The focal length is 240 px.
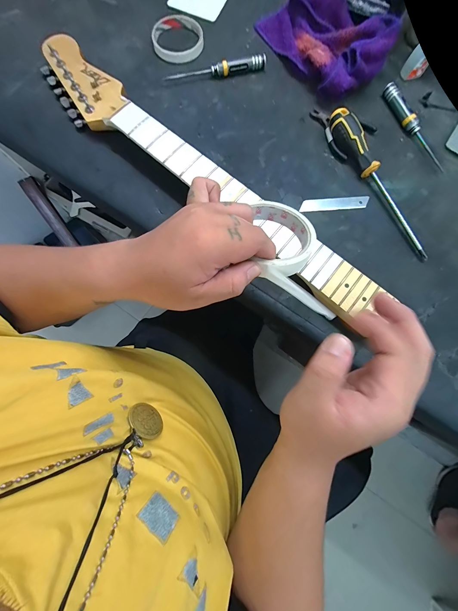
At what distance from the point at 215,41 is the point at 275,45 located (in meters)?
0.104

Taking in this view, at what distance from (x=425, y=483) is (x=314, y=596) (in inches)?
43.81

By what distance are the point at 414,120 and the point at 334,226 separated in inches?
8.30

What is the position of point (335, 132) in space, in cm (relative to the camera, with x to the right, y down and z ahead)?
(16.0, -25.8, 36.1)

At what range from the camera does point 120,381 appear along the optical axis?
0.873ft

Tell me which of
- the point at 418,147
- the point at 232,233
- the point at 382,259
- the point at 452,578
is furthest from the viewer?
the point at 452,578

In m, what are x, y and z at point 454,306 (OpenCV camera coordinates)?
(0.312, 0.001, 0.333)

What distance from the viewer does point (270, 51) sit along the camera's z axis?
402 millimetres

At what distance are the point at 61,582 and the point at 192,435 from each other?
6.84 inches

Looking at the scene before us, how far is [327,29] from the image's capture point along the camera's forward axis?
1.286 ft

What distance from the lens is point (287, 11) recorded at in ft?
1.330

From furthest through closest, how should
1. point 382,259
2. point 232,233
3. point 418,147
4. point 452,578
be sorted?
point 452,578 > point 418,147 > point 382,259 > point 232,233

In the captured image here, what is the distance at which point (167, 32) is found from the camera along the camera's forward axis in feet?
1.365

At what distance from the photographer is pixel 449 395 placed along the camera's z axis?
1.015ft

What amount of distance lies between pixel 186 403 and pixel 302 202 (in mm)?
334

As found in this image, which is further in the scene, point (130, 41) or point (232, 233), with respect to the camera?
point (130, 41)

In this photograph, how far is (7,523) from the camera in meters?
0.137

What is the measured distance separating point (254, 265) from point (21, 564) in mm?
237

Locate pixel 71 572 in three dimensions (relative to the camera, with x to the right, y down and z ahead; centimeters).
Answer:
(-9.7, 16.4, 14.9)

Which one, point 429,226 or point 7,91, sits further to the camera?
point 7,91

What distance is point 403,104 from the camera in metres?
0.372

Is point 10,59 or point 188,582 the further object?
point 10,59

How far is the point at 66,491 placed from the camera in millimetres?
171
